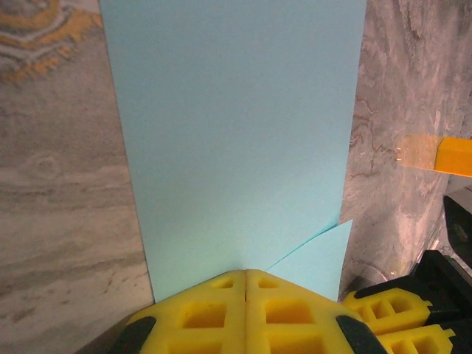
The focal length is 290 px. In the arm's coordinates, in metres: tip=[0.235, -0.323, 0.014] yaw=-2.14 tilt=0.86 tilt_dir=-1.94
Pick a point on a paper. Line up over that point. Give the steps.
Paper: pixel (237, 90)
Going straight down, the gripper lands at: (237, 282)
Gap right in the image ≈ -0.002 m
Gap up in the image ≈ 0.061 m
Image right, in the arm's axes = (cos(yaw), sin(yaw)) = (cos(-2.14), sin(-2.14)) = (-0.539, -0.842)
Image up, in the arm's axes = (-sin(yaw), cos(yaw)) = (0.842, -0.539)
Move = gap right × image right + gap up × image up = -0.002 × (-0.539, -0.842) + 0.061 × (0.842, -0.539) = (0.052, -0.031) m
Goal = tip + move = (0.235, -0.323) + (0.052, -0.031) = (0.287, -0.354) m
Distance to move = √(0.052² + (-0.031)²) = 0.061 m
Lined up already (within 0.02 m)? 0.061 ≥ 0.02, so no
